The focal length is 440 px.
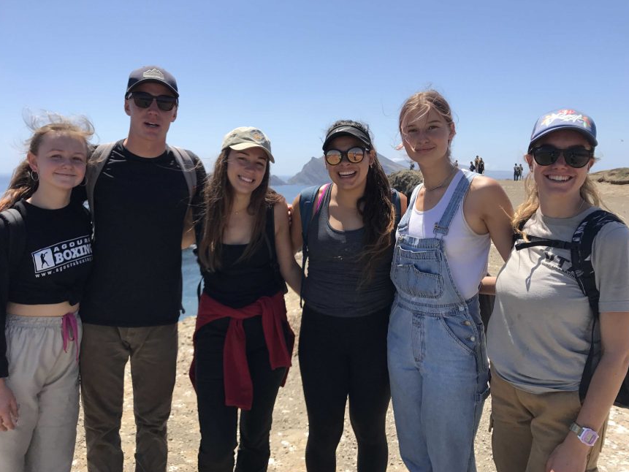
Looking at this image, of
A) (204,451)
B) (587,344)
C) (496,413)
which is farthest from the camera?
(204,451)

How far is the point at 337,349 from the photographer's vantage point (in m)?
3.05

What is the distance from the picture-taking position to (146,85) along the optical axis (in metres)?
3.47

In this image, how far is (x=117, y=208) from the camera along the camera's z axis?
3.28 metres

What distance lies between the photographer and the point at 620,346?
2.14m

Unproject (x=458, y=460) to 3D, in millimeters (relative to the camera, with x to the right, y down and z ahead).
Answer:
(883, 1379, 2706)

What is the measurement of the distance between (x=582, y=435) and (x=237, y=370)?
6.82 ft

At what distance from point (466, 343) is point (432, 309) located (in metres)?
0.28

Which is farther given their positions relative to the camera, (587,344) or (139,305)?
(139,305)

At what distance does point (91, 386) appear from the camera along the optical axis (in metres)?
3.32

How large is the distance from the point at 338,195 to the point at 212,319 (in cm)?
131

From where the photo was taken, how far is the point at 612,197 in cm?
2324

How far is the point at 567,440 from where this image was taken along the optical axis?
2227 mm

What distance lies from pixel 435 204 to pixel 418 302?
638mm

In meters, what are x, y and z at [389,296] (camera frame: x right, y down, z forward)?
(0.53, 0.43, 3.15)

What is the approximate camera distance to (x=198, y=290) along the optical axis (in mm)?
3543

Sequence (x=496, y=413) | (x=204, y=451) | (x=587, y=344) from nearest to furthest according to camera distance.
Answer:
1. (x=587, y=344)
2. (x=496, y=413)
3. (x=204, y=451)

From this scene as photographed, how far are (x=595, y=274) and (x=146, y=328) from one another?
2986 mm

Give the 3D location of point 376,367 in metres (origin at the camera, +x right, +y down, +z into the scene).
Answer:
(0.43, 0.91, 3.03)

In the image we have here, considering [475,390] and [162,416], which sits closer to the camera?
[475,390]

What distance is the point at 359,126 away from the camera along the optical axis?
3190 millimetres

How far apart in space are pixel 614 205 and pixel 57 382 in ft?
76.2
